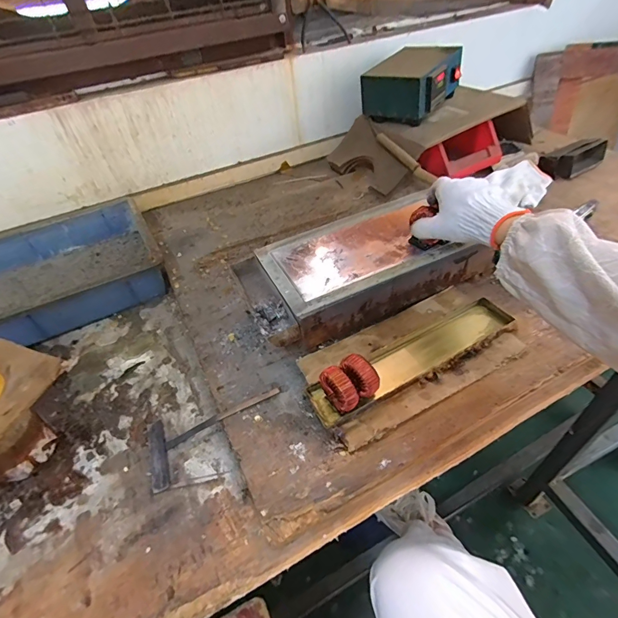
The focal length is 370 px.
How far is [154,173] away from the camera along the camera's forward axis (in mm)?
857

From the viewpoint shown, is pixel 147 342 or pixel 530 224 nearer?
pixel 530 224

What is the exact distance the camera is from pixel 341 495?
1.266ft

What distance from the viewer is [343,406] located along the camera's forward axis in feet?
1.382

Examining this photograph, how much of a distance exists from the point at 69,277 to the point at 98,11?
0.491m

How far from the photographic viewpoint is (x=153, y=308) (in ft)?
2.138

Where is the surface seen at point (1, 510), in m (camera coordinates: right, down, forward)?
(-0.352, 0.230, 0.423)

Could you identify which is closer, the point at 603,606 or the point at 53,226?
the point at 53,226

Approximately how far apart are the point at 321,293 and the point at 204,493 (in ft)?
0.905

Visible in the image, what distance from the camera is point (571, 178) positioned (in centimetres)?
82.4

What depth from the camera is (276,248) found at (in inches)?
22.35

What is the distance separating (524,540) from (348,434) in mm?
871

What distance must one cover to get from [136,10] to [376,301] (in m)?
0.719

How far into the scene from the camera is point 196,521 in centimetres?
40.0

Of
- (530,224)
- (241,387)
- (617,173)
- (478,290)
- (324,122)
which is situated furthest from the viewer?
(324,122)

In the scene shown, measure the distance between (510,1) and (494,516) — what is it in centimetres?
147.6

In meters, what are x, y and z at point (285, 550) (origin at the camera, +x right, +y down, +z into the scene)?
(-0.023, 0.243, 0.372)

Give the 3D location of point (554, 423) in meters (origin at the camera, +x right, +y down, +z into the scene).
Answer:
(0.765, 0.358, 1.154)

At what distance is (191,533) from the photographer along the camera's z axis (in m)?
0.392

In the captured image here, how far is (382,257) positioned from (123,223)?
59.7 centimetres

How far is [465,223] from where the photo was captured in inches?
17.30

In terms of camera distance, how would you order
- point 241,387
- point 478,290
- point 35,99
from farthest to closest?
point 35,99, point 478,290, point 241,387

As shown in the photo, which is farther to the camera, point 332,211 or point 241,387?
point 332,211
